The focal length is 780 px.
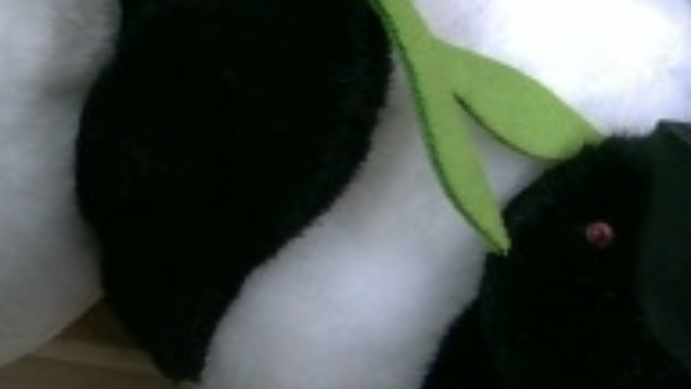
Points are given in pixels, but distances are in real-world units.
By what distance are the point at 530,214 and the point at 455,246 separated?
1.1 centimetres

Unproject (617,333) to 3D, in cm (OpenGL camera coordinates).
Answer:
(3.1, -1.6, -10.2)

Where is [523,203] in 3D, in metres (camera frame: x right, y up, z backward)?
(0.023, -0.001, -0.112)

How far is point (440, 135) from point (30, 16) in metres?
0.056

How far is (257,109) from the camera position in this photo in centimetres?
9.7

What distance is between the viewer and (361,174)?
0.108 metres

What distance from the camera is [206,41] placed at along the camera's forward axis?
0.312 feet

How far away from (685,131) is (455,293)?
1.45 inches

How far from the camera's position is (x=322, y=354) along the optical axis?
11.7 cm

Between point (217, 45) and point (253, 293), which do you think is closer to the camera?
point (217, 45)

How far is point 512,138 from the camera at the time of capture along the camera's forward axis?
0.357 feet

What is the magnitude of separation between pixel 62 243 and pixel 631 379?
0.078m

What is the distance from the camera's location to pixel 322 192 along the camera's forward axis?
10.3cm

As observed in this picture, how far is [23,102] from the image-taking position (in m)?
0.101

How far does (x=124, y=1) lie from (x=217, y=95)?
0.026m

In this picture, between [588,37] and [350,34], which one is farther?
[588,37]

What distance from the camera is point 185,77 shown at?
0.097 metres

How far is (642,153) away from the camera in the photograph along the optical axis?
10.7 cm

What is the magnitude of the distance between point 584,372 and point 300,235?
40 mm

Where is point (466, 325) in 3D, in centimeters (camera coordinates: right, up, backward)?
(1.6, -1.8, -11.7)
